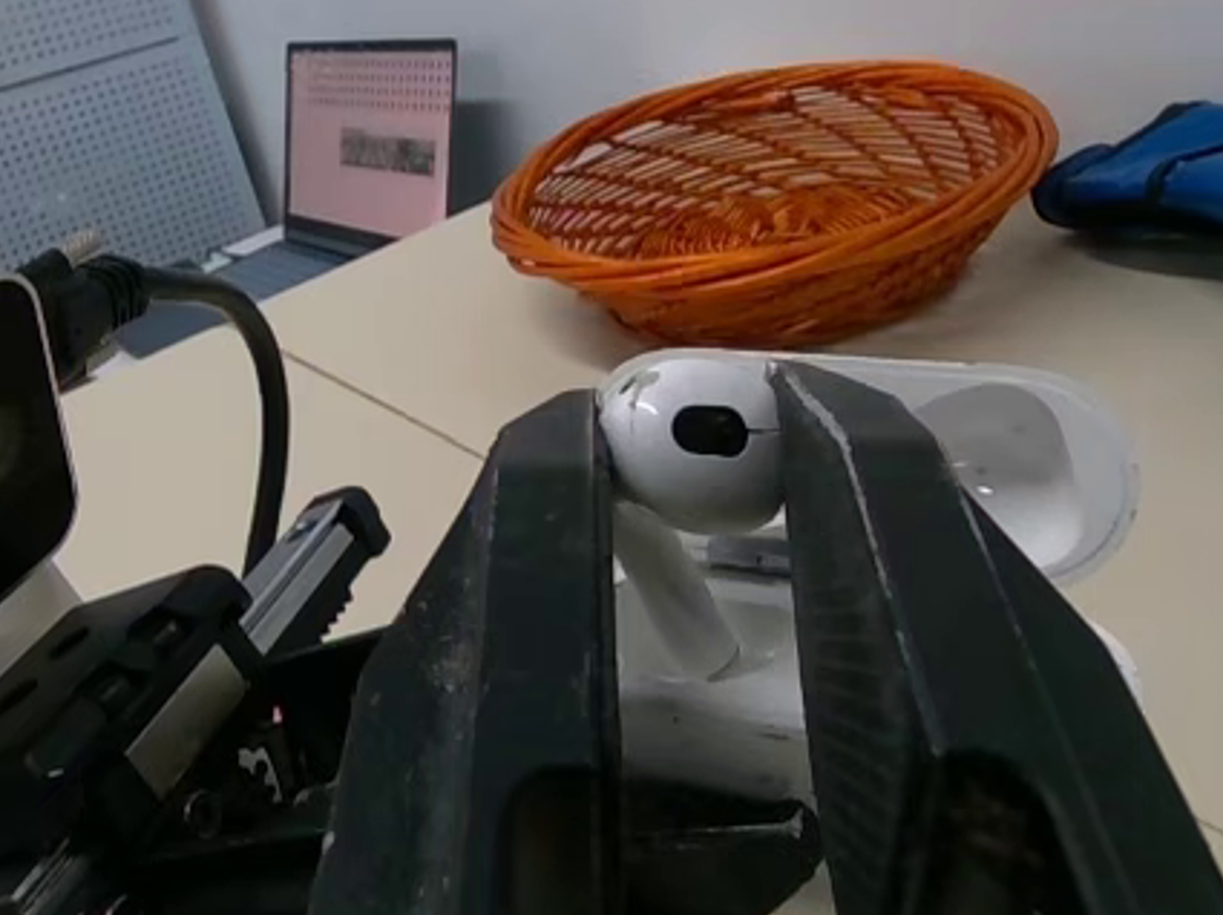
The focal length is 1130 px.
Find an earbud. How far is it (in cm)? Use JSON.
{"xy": [689, 424], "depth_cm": 9.4}
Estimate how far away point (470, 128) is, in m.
1.04
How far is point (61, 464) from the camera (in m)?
0.14
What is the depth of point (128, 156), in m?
1.35
